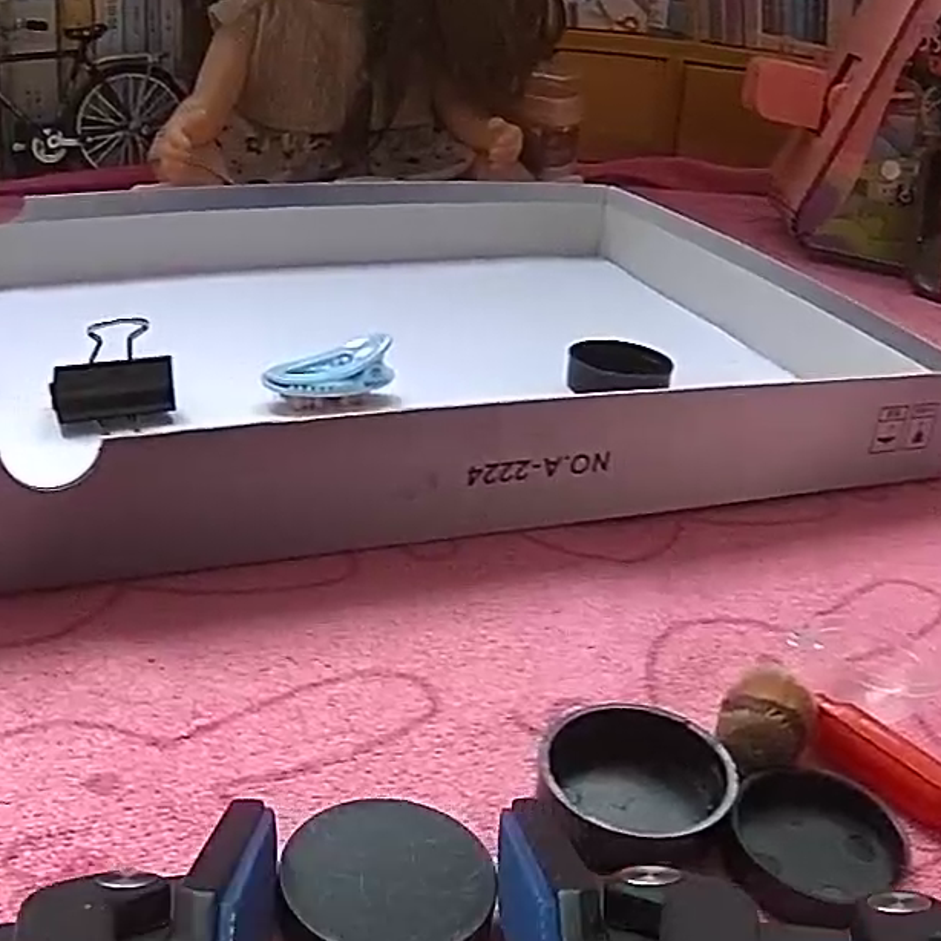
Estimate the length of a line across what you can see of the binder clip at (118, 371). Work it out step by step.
Real size ≈ 3.3 cm
Opposite edges: (51, 378), (172, 367)
Apparent size = √((172 − 51)² + (378 − 367)²) = 121 px
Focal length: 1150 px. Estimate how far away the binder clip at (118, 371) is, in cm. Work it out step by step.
Depth = focal length × real size / apparent size = 1150 × 3.3 / 121 = 31.4 cm
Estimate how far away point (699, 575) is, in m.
0.265
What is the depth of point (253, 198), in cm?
43.3
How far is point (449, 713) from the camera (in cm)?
21.2
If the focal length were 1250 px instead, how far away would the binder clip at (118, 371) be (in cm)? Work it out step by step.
Depth = focal length × real size / apparent size = 1250 × 3.3 / 121 = 34.1 cm
